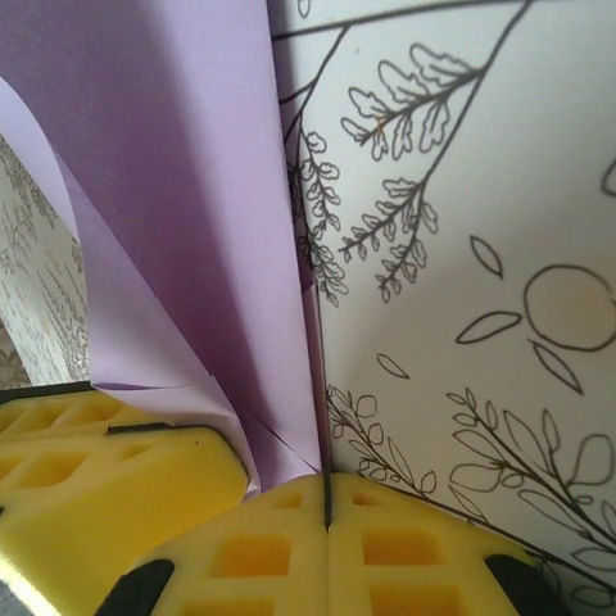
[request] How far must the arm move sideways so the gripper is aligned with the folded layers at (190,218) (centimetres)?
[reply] left by 2.2 centimetres
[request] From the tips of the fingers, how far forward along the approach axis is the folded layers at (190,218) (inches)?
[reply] ~0.4 inches
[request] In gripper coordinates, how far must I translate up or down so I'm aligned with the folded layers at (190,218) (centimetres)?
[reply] up by 5.1 centimetres
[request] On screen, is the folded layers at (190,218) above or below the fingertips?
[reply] above
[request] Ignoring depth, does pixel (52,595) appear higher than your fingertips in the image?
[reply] no
